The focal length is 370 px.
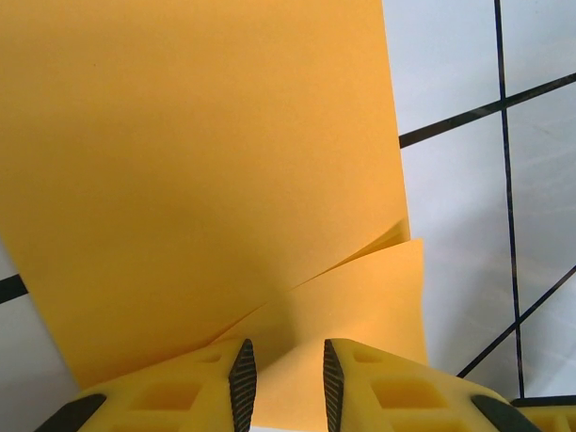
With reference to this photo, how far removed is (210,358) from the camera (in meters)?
0.079

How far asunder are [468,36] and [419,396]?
0.119m

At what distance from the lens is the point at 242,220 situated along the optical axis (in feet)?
0.293

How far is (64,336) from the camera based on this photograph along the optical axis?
71 millimetres

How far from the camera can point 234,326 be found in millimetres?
91

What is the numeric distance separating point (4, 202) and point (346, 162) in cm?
7.9

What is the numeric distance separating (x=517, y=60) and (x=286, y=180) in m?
0.118

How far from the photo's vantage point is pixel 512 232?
0.530 ft

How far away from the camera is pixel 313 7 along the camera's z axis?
93 mm

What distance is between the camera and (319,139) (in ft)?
0.325

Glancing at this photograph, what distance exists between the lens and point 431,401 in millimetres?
66

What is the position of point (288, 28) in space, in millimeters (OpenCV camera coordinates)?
(0, -45, 90)

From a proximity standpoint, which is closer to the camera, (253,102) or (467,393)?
(467,393)

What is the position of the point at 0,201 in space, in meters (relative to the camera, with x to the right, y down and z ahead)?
(-0.050, -0.002, 0.063)

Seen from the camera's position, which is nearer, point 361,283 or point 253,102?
point 253,102

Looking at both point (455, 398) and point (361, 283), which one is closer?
point (455, 398)

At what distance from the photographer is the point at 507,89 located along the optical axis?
0.481ft

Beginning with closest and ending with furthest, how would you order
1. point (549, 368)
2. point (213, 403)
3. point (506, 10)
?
1. point (213, 403)
2. point (506, 10)
3. point (549, 368)

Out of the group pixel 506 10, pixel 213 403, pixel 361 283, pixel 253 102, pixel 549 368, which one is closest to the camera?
pixel 213 403

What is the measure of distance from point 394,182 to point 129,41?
82 mm

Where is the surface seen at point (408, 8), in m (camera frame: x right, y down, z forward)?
(0.036, -0.062, 0.112)

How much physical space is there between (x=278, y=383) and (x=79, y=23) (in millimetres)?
94

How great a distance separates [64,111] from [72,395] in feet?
0.182
